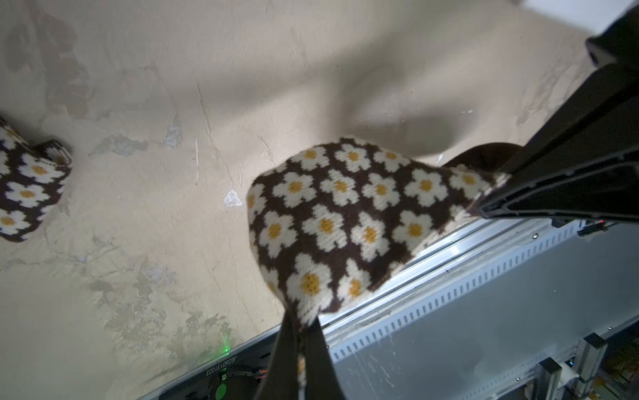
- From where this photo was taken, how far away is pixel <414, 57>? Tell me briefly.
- The depth of pixel <414, 57> is 19.5cm.
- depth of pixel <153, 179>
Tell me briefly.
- In camera coordinates, pixel <153, 179> has a depth of 18.9cm.
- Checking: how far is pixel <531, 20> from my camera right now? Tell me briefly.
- Pixel <531, 20> has a depth from the camera of 20.4cm.
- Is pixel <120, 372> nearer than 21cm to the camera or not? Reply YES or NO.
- NO
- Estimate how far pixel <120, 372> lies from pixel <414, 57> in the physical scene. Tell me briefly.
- A straight line from pixel <414, 57> to pixel <120, 372> would be 44.9cm long.
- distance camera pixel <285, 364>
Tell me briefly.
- Pixel <285, 364> sits 6.8cm from the camera.
